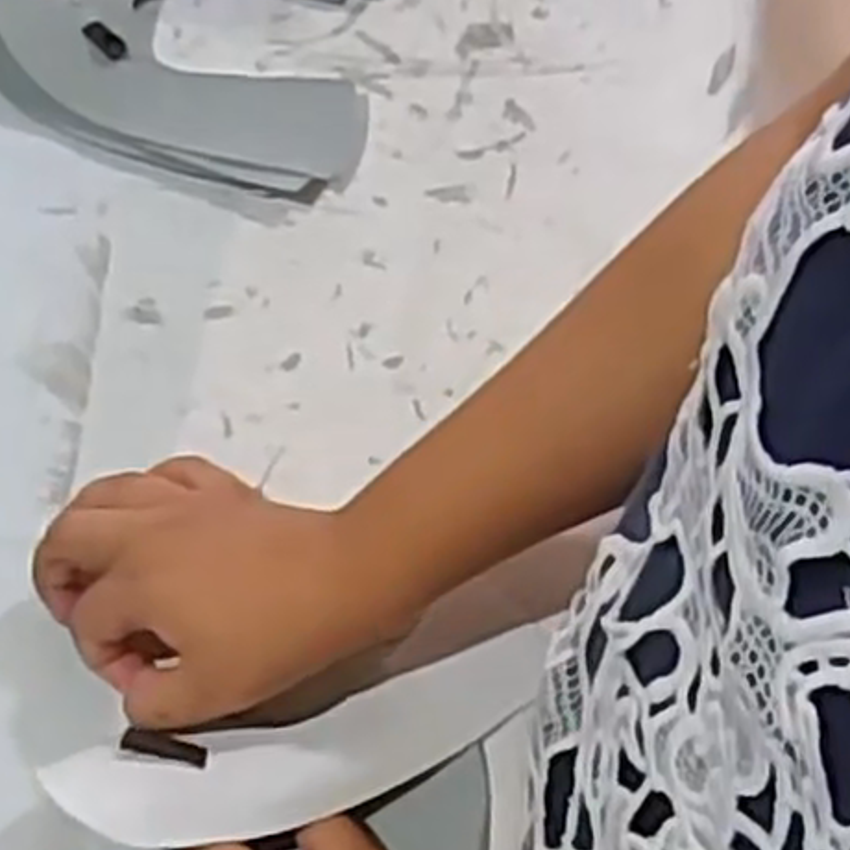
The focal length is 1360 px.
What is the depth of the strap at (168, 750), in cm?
46.2
